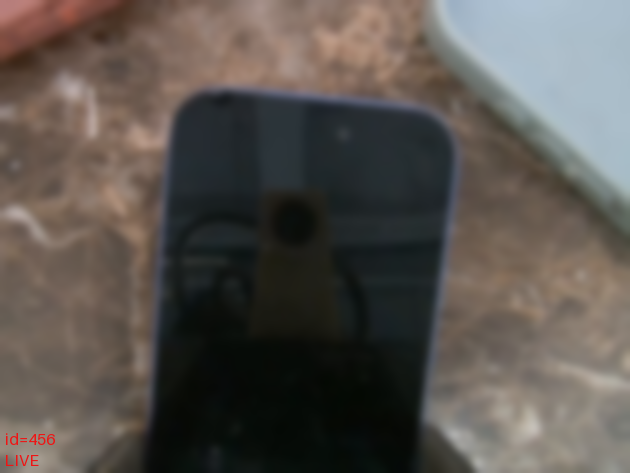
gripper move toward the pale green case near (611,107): 89 mm to the right, 79 mm up, 34 mm forward
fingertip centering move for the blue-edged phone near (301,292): 7 mm to the right, 39 mm up
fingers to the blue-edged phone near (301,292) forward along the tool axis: 13 mm
